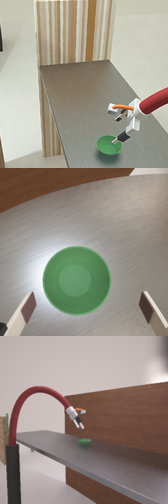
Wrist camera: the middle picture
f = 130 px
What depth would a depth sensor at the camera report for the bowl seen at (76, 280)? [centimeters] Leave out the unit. 23.0
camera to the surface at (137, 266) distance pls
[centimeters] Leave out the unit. 26.9
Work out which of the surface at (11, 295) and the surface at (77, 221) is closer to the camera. surface at (11, 295)
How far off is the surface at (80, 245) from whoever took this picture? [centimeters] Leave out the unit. 24.9
